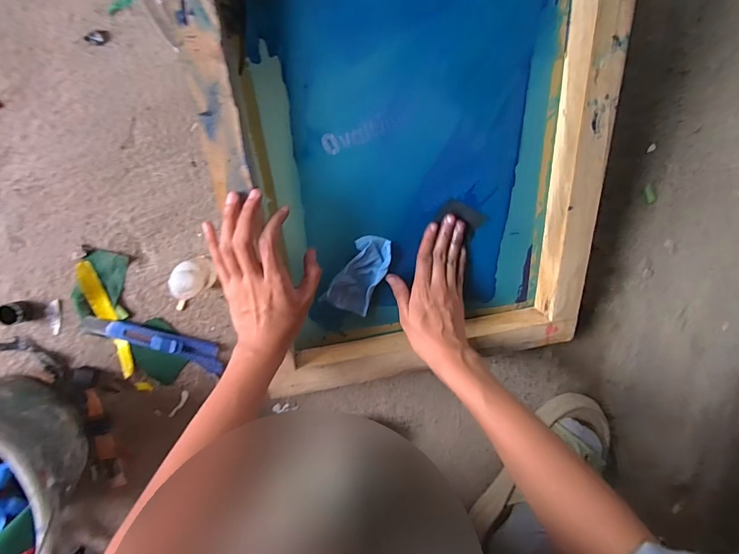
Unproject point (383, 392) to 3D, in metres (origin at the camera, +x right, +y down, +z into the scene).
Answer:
(0.018, 0.149, 0.496)

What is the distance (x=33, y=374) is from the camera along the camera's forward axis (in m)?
0.424

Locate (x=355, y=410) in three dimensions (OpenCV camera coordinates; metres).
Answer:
(-0.019, 0.169, 0.488)

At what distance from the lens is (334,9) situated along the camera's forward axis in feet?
1.074

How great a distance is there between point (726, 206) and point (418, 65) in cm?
49.9

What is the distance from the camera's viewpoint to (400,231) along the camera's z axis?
42.2 centimetres

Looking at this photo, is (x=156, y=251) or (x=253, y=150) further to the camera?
(x=156, y=251)

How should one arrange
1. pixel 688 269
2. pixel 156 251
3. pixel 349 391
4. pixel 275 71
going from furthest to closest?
1. pixel 688 269
2. pixel 349 391
3. pixel 156 251
4. pixel 275 71

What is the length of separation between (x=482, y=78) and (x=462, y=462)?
0.468 meters

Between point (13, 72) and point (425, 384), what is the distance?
23.19 inches

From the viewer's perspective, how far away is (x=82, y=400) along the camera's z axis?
0.440 metres

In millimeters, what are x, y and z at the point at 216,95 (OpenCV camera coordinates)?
(-122, -144, 302)

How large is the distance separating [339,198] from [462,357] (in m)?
0.207

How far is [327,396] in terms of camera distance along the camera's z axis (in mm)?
485

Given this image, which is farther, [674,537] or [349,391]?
[674,537]

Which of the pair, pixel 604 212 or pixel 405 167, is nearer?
pixel 405 167

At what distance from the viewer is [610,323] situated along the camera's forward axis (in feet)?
1.771

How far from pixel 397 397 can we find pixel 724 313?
47.4 cm

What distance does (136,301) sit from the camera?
438 millimetres

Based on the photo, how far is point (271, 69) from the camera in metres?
0.332

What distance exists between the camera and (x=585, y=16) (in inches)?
13.40

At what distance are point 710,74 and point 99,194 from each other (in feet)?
2.584

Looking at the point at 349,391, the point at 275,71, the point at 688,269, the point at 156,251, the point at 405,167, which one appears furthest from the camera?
the point at 688,269
